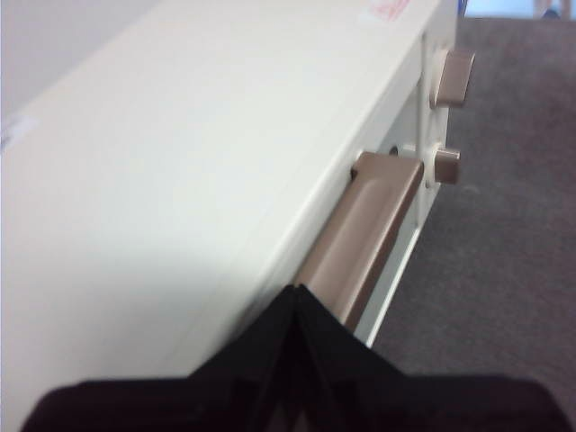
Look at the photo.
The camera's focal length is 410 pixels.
| sideways and up-down gripper shift to the brown door handle located at (343,265) | right 0.6 inches; up 0.1 inches |
| the brown door handle located at (343,265) z distance from camera | 5.8 inches |
